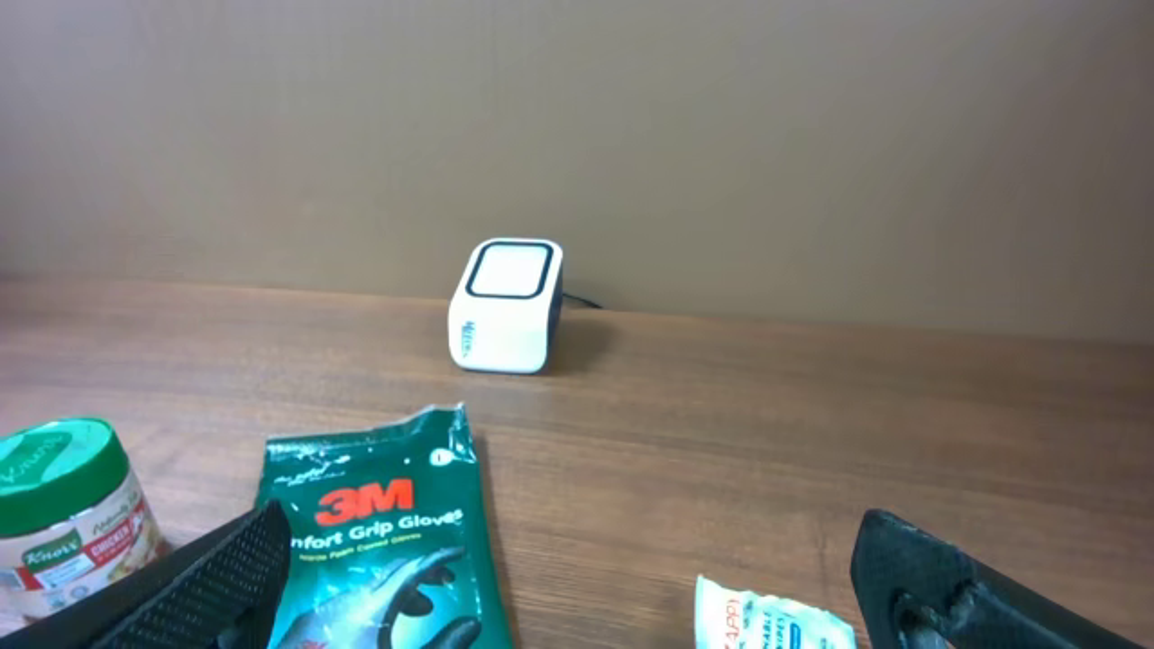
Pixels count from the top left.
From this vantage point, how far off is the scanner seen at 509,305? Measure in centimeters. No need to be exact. 51 centimeters.
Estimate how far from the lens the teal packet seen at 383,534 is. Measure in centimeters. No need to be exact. It's about 32 centimeters away.
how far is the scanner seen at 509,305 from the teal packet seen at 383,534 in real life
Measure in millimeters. 230 millimeters
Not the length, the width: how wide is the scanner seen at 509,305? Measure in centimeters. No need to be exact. It's about 10 centimeters across.
